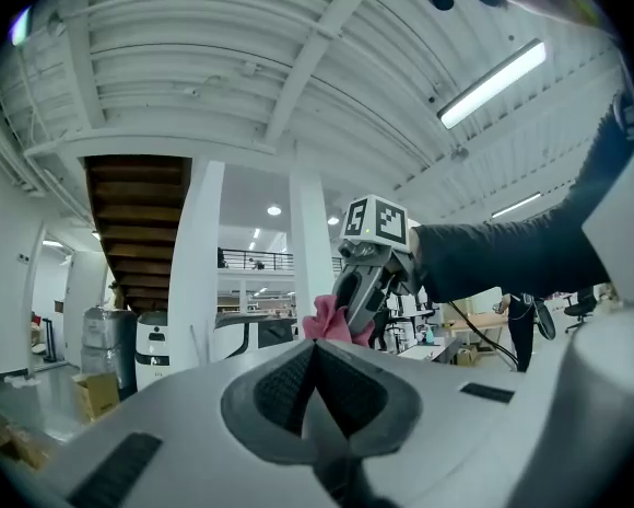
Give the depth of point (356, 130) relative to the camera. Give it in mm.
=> 1407mm.
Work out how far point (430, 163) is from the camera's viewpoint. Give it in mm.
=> 1790mm.
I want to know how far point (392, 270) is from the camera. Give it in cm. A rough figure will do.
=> 21cm.
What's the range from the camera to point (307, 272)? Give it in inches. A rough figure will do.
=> 43in.
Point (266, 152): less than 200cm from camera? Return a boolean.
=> True
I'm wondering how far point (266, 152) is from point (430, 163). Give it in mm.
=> 2014mm.
